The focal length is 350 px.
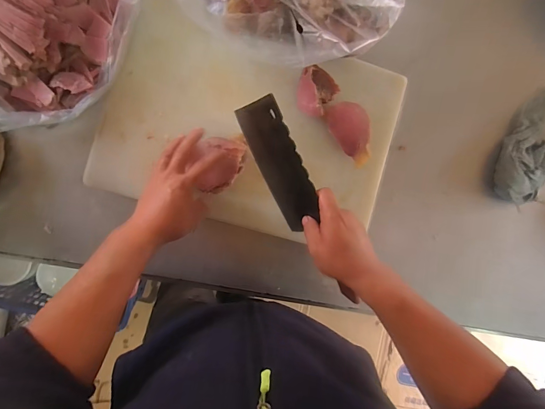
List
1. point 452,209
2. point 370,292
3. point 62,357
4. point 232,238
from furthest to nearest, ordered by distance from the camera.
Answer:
1. point 452,209
2. point 232,238
3. point 370,292
4. point 62,357

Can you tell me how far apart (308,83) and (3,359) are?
1.648ft

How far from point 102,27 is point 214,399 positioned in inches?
18.80

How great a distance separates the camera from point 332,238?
0.427m

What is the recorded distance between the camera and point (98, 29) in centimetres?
46.8

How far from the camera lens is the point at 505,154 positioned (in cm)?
63.9

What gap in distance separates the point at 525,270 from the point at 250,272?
539 mm

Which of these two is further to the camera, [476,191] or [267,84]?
[476,191]

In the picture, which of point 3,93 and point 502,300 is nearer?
point 3,93

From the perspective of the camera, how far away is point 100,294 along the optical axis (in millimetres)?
373

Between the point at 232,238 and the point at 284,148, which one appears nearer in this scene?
the point at 284,148

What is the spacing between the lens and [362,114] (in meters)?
0.556

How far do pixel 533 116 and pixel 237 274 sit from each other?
605mm

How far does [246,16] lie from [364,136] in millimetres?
255

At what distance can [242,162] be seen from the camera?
0.529 meters

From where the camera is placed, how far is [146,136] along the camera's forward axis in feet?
1.698

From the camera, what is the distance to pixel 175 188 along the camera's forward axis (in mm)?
444

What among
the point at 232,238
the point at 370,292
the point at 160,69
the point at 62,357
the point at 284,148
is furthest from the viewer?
the point at 232,238

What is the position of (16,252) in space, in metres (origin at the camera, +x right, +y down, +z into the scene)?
(-0.376, 0.070, 0.503)

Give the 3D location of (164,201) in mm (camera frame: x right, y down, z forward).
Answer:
(-137, -3, 437)

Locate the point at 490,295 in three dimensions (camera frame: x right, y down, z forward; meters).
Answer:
(0.417, 0.173, 0.675)

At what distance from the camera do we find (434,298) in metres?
0.639

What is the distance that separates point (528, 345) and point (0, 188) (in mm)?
2049
